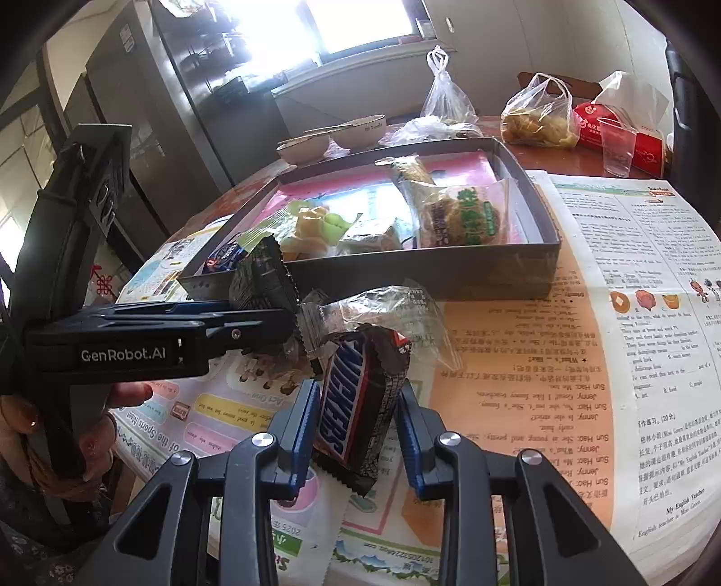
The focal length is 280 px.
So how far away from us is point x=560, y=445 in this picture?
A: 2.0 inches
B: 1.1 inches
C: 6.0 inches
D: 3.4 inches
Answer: D
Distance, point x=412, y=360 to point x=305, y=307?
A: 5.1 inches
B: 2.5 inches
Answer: B
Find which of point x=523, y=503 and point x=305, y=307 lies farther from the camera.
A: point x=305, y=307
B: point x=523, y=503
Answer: A
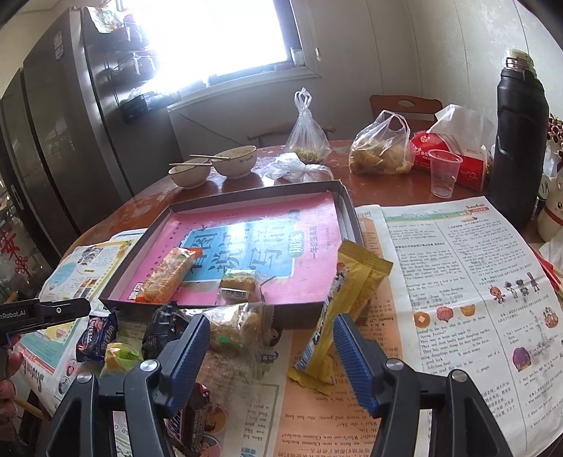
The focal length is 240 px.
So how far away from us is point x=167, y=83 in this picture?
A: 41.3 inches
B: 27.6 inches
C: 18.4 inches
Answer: A
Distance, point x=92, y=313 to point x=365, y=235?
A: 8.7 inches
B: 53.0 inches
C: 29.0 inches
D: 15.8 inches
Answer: D
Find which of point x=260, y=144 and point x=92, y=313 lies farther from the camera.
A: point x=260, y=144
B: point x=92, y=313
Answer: A
